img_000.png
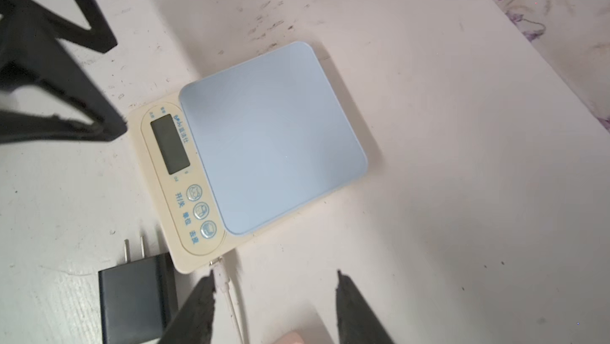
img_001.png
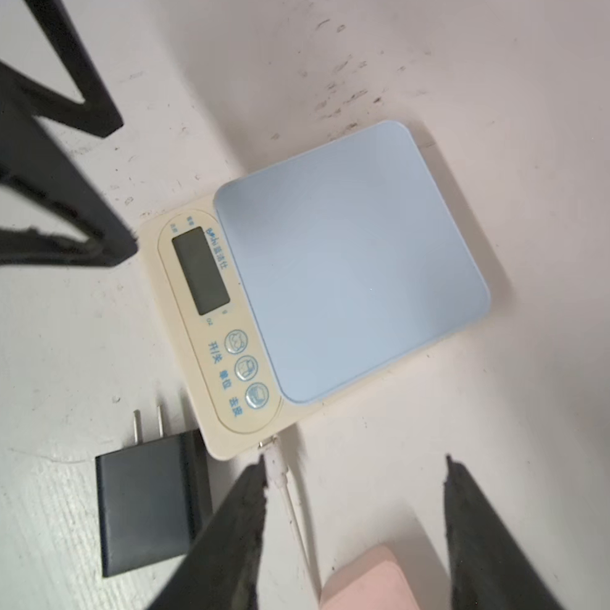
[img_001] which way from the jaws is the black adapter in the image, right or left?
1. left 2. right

1

